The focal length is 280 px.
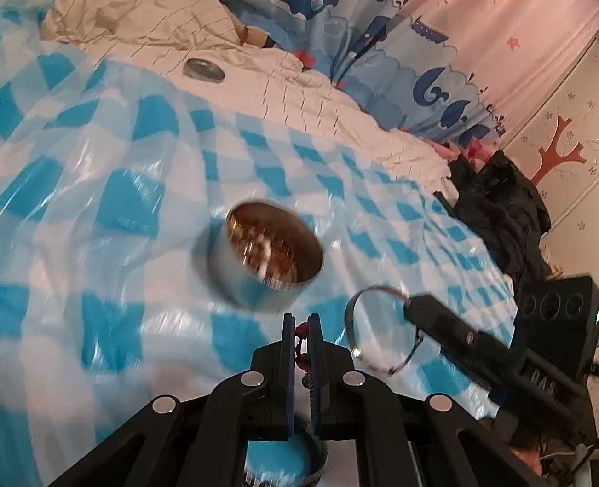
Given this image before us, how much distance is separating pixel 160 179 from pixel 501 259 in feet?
3.124

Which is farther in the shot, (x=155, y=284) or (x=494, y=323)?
(x=494, y=323)

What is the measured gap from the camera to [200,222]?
256mm

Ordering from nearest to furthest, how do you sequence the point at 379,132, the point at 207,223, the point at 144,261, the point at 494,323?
the point at 144,261 → the point at 207,223 → the point at 494,323 → the point at 379,132

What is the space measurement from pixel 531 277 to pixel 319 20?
1.156m

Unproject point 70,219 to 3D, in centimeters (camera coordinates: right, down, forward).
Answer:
(-17.4, -2.0, 16.3)

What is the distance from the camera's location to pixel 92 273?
0.167 meters

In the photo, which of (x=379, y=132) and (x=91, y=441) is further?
(x=379, y=132)

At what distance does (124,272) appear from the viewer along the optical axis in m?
0.185

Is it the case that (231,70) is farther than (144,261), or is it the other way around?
(231,70)

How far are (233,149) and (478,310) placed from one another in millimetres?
545

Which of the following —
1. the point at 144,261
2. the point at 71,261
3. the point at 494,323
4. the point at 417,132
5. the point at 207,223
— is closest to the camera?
the point at 71,261

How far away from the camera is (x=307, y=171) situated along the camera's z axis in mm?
441

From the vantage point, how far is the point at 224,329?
0.215 meters

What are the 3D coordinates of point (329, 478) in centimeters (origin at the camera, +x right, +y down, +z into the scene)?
(2.4, 17.7, 16.0)

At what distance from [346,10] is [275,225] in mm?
952

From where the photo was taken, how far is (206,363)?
183 millimetres

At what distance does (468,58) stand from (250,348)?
130.6 cm

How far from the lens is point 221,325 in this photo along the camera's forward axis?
216mm

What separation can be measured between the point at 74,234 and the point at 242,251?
0.149 m

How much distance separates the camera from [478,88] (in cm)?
99.8

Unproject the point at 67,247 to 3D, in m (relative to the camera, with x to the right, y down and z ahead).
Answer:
(-0.172, 0.002, 0.158)

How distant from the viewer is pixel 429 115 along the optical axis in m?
1.080
